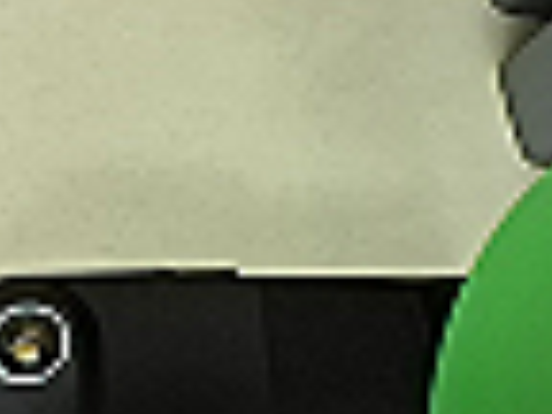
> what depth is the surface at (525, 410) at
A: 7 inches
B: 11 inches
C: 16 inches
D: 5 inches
D: 5 inches
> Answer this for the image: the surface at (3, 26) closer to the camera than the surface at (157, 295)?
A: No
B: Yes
A: No
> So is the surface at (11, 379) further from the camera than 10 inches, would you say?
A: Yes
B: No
A: Yes
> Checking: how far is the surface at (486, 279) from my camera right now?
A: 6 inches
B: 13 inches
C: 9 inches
A: 6 inches
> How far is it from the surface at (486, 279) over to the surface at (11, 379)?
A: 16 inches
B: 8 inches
A: 16 inches
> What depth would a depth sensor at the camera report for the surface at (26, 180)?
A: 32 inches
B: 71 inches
A: 32 inches
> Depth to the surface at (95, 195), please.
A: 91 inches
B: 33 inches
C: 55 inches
B: 33 inches
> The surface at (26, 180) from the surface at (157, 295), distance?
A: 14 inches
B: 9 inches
A: 14 inches
